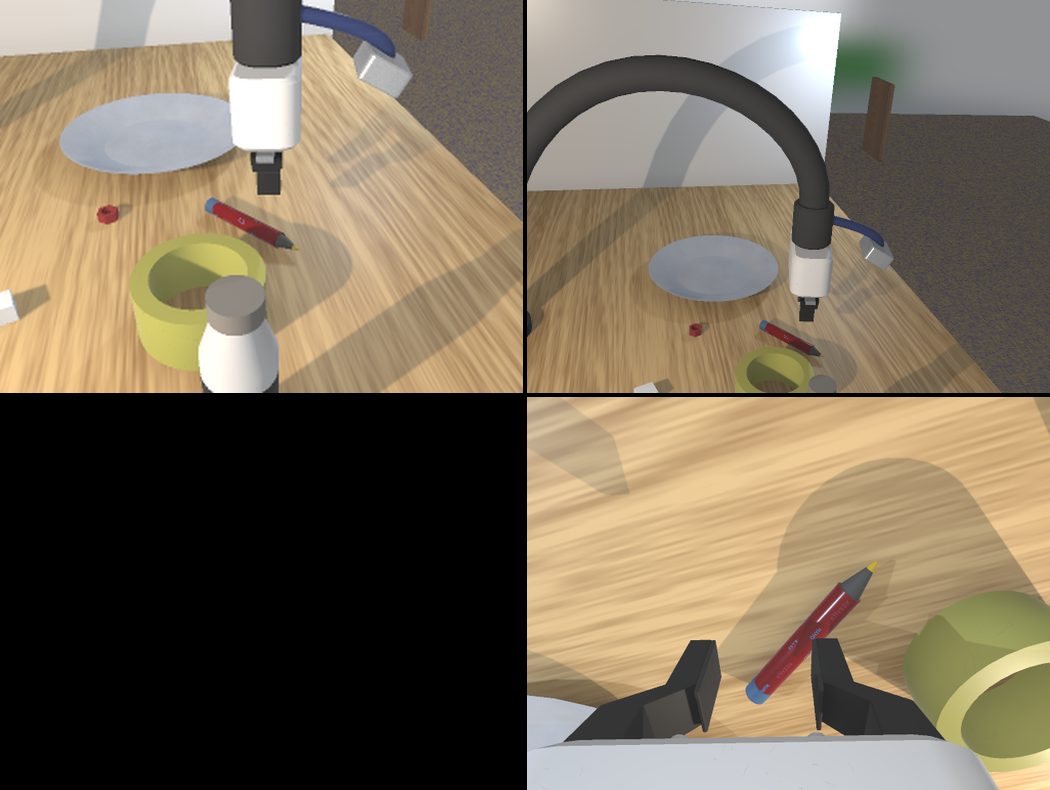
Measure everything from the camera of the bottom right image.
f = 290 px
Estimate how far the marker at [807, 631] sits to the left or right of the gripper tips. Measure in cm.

Right: 2.2 cm

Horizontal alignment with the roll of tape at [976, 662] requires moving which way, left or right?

Right

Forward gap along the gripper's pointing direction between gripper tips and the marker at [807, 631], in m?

0.035 m

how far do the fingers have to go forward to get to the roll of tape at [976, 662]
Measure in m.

0.009 m

